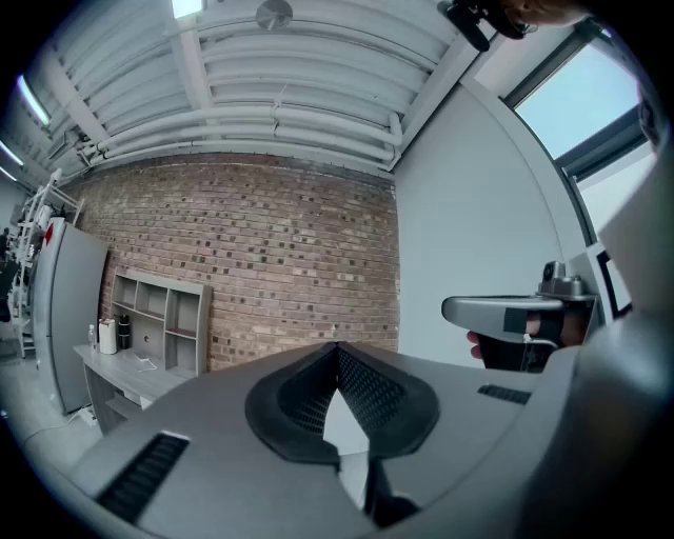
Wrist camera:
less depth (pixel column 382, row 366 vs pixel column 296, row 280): pixel column 382, row 366
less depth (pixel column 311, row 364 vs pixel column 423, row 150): pixel column 311, row 364
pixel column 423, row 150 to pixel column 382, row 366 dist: 1.636 meters
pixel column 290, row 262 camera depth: 1.054 meters
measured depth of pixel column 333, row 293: 1.085 meters
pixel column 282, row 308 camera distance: 0.985 meters
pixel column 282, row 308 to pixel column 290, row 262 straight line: 0.312 meters
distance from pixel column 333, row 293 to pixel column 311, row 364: 1.020 meters
